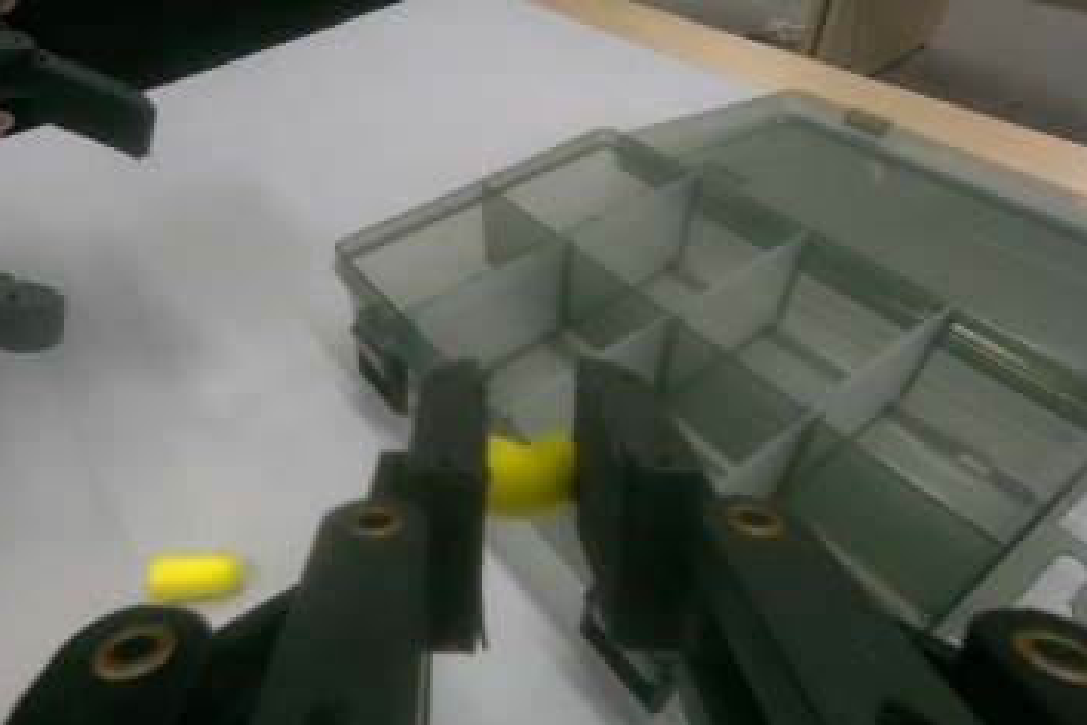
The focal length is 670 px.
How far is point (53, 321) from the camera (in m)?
0.18
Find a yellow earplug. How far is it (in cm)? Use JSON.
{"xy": [529, 486], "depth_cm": 8.9}
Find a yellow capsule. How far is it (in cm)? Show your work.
Position in the image: (185, 576)
Opposite edges: (148, 580), (240, 574)
Size in the image = sqrt((240 - 148)^2 + (580 - 574)^2) = 92 px
Actual size: about 2.5 cm
Depth = focal length * actual size / size in the image = 670 * 2.5 / 92 = 18.2 cm
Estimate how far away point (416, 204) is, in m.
0.32
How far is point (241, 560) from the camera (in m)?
0.20
